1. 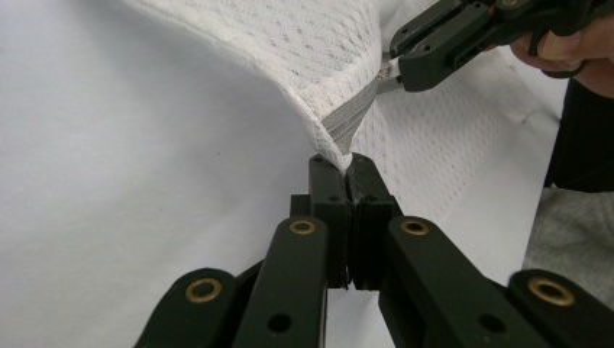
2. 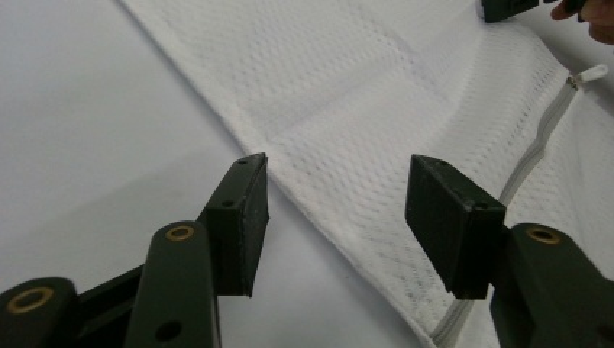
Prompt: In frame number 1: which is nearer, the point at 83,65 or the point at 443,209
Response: point at 83,65

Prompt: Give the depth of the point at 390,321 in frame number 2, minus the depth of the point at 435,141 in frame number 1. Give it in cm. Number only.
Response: -6.6

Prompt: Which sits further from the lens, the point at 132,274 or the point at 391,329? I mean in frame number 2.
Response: point at 391,329

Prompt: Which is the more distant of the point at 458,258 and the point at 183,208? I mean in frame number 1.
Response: point at 183,208

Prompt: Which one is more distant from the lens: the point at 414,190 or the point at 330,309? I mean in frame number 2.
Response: point at 330,309

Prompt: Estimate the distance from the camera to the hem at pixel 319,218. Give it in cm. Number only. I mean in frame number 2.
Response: 14.6

